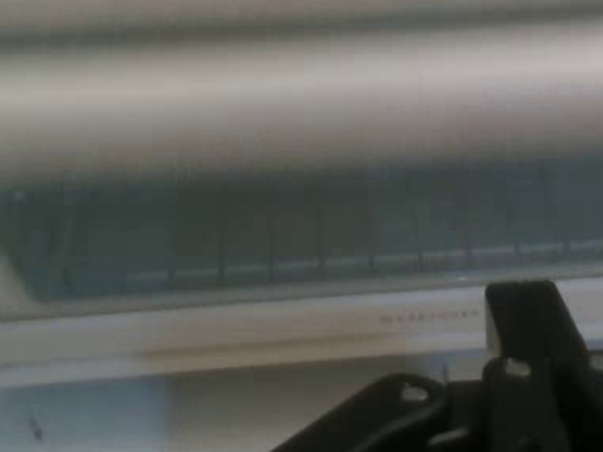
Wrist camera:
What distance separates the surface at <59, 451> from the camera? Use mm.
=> Approx. 448 mm.
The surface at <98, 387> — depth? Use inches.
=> Approx. 18 in.
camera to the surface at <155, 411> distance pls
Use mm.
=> Approx. 460 mm.
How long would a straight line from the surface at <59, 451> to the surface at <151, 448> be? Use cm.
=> Approx. 4 cm.
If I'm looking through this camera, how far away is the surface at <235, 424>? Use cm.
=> Approx. 45 cm.
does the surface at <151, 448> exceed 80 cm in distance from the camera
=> No.
